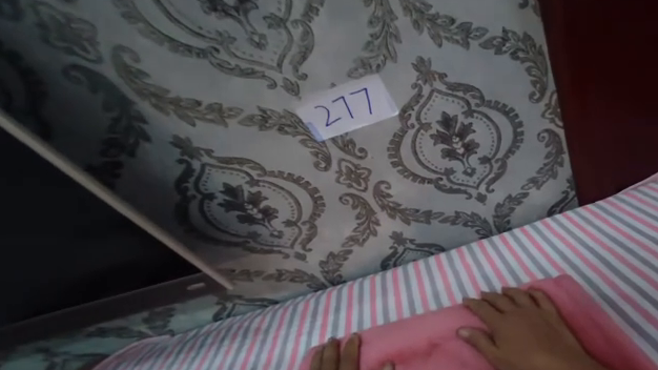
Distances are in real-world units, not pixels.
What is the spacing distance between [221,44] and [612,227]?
0.623 meters

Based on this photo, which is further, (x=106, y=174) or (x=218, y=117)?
(x=106, y=174)

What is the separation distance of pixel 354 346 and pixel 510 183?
41.1cm

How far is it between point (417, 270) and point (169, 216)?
0.407 meters

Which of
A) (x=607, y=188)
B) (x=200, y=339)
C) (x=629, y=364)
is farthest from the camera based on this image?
(x=200, y=339)

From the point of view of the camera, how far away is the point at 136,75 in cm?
51.5

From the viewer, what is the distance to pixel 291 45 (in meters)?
0.474

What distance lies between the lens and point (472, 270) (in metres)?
0.480

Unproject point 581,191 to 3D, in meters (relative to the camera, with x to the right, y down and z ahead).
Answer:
(0.454, 0.010, 0.519)

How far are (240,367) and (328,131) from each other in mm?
477

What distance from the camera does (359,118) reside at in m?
0.505

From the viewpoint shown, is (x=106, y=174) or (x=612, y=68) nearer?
(x=612, y=68)

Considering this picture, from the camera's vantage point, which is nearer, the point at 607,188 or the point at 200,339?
the point at 607,188

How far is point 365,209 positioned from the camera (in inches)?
22.99

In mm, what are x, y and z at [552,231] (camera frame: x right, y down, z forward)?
(364, 98, 475)

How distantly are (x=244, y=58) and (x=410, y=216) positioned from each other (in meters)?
0.370

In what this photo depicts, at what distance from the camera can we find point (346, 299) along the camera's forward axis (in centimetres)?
56.8

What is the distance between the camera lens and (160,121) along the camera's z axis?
1.785 feet

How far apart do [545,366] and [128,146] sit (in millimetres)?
607

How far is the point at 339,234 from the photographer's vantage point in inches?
24.14

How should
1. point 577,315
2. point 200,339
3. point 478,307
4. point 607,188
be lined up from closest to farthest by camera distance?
point 577,315
point 478,307
point 607,188
point 200,339

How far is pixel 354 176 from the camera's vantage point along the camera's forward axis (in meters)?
0.554

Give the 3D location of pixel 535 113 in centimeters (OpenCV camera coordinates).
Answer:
(31.4, -15.0, 47.3)
